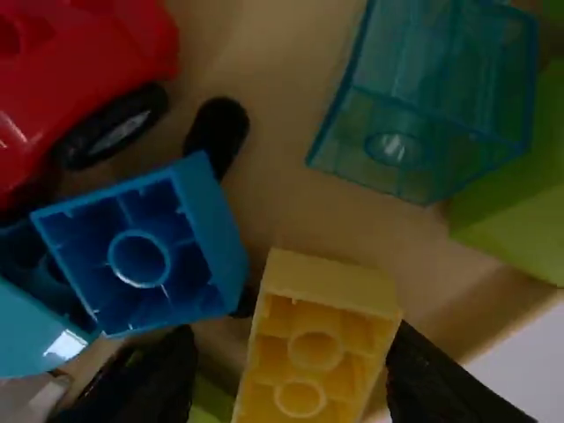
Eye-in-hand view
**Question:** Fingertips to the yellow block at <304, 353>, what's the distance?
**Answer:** 1.6 centimeters

